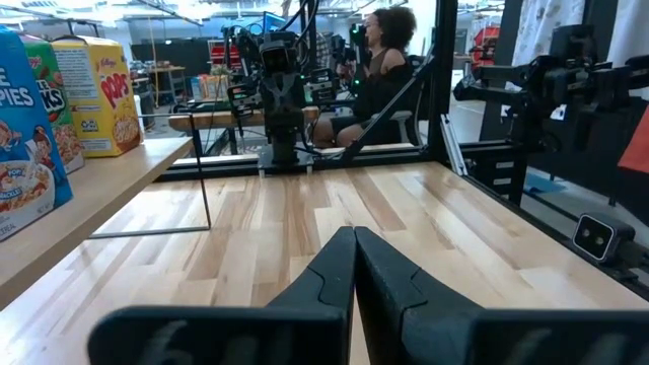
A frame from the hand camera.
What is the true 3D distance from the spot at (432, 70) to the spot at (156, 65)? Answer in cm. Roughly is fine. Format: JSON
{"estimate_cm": 512}
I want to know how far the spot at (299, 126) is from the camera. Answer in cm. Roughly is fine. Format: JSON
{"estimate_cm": 73}
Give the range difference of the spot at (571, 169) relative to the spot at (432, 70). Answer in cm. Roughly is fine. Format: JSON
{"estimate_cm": 205}
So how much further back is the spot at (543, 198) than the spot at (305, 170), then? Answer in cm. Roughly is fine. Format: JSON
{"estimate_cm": 198}
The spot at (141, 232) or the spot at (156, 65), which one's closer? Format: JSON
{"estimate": "spot at (141, 232)"}
